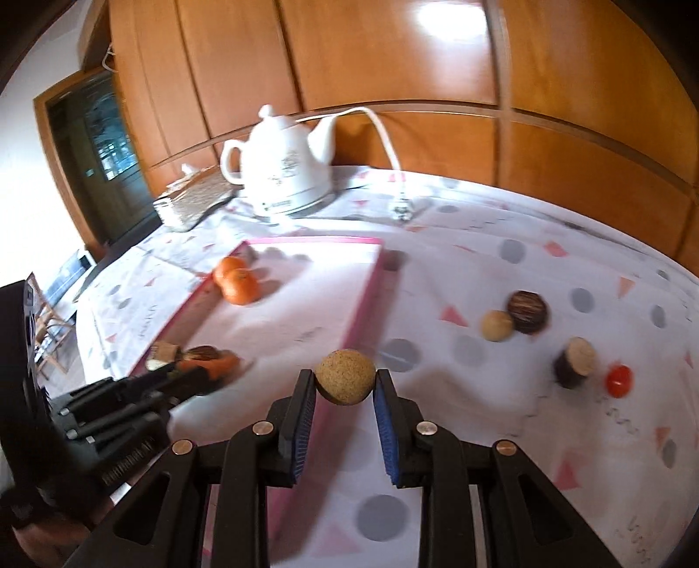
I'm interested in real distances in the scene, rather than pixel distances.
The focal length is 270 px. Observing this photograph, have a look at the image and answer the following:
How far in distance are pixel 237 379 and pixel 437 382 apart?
0.16m

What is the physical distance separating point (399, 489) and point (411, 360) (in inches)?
3.77

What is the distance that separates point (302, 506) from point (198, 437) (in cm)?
9.7

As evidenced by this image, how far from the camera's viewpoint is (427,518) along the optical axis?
0.148ft

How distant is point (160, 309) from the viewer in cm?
31.0

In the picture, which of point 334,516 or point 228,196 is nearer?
point 334,516

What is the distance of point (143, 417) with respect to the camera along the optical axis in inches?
3.86

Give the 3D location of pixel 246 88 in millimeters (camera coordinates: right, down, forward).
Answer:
(-226, -503, 444)

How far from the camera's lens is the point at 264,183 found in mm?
373

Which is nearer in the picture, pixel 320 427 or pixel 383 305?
pixel 320 427

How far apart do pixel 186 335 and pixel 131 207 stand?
4177 mm

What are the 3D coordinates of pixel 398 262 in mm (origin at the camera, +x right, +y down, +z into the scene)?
(57, -44, 276)

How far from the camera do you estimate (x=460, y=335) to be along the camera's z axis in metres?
0.20

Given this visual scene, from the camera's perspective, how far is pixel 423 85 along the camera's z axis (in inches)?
11.72

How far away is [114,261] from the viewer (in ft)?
1.74

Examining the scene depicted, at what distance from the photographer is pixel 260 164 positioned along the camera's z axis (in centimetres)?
35.6

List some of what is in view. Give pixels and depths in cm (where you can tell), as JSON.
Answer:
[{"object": "small tan ball", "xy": [496, 325], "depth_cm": 18.7}, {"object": "dark round fruit", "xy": [528, 306], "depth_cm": 19.0}, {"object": "tan round fruit", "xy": [345, 378], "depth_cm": 10.8}, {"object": "red tomato", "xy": [619, 380]}]

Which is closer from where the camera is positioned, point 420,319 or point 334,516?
point 334,516
